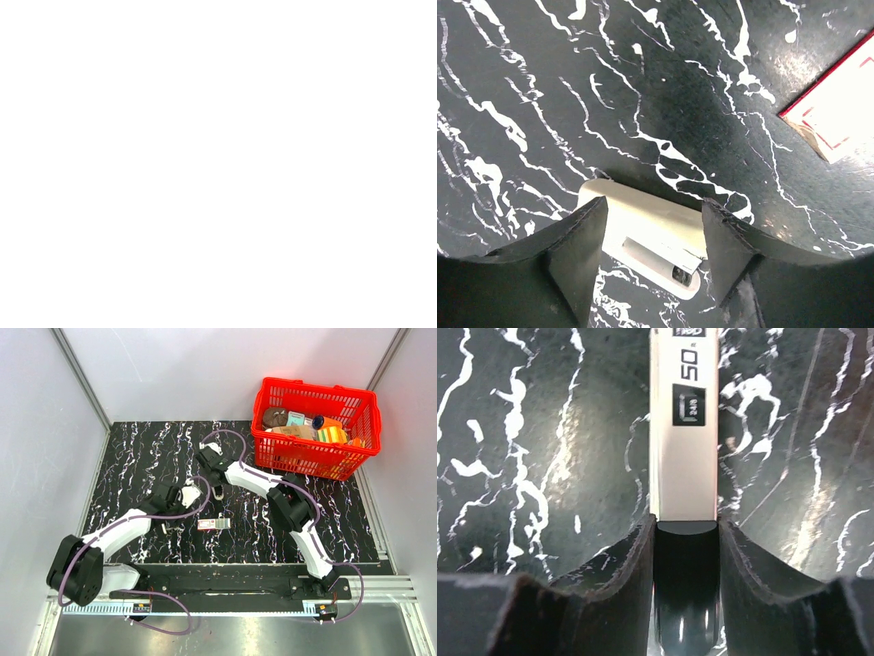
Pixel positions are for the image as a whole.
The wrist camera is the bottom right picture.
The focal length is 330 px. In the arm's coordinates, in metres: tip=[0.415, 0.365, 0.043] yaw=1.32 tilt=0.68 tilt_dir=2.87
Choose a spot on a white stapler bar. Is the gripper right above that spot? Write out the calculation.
White stapler bar: pixel (686, 429)
Going straight down, the gripper lands at: (687, 524)
Error right in the image: about 0.000 m
Error up in the image: about 0.044 m
Image right, in the arm's axes = (cos(yaw), sin(yaw)) = (cos(1.32), sin(1.32)) = (0.248, 0.969)
Image up, in the arm's axes = (-sin(yaw), cos(yaw)) = (-0.969, 0.248)
Move = error right * image right + error up * image up = 0.000 * (0.248, 0.969) + 0.044 * (-0.969, 0.248) = (-0.043, 0.011) m
New position = tip + move = (0.415, 0.365) + (-0.043, 0.011) = (0.372, 0.376) m
Distance to move = sqrt((-0.043)^2 + 0.011^2) = 0.044 m
Lined up (within 0.02 m)? 0.044 >= 0.02, so no
